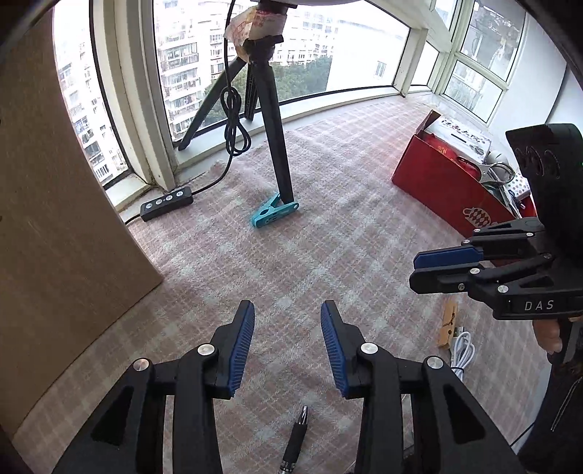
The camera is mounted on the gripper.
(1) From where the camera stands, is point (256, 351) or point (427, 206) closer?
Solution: Point (256, 351), it seems.
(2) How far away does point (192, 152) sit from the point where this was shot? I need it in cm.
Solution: The depth is 27.9 cm.
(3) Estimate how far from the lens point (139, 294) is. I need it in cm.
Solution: I'd say 17.7 cm.
